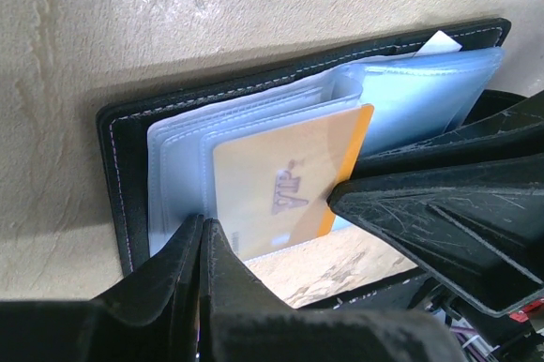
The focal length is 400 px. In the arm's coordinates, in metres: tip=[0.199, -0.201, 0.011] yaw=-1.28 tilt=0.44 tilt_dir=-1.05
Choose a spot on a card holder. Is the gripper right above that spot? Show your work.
Card holder: pixel (125, 119)
Spot straight below the gripper: (193, 207)
Offset right in the picture ≈ -0.020 m
Offset up in the picture ≈ 0.054 m
Picture right, in the arm's axes = (cos(yaw), sin(yaw)) = (cos(-1.28), sin(-1.28)) = (0.287, -0.958)
Picture up, in the arm's axes = (-sin(yaw), cos(yaw)) = (0.958, 0.287)
Move = offset right × picture right + offset up × picture up = -0.020 × (0.287, -0.958) + 0.054 × (0.958, 0.287) = (0.046, 0.035) m
Goal = tip + move = (0.199, -0.201) + (0.046, 0.035) = (0.245, -0.166) m
Distance to move = √(0.046² + 0.035²) = 0.058 m
Lined up (within 0.02 m)? 0.058 ≥ 0.02, so no
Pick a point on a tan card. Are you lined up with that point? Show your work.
Tan card: pixel (282, 166)
Spot straight below the gripper: (193, 207)
Offset right in the picture ≈ 0.029 m
Offset up in the picture ≈ 0.021 m
Picture right, in the arm's axes = (cos(yaw), sin(yaw)) = (cos(-1.28), sin(-1.28)) = (0.287, -0.958)
Picture up, in the arm's axes = (-sin(yaw), cos(yaw)) = (0.958, 0.287)
Move = offset right × picture right + offset up × picture up = 0.029 × (0.287, -0.958) + 0.021 × (0.958, 0.287) = (0.028, -0.022) m
Goal = tip + move = (0.199, -0.201) + (0.028, -0.022) = (0.227, -0.223) m
Distance to move = √(0.028² + (-0.022)²) = 0.036 m
Lined up (within 0.02 m)? 0.036 ≥ 0.02, so no
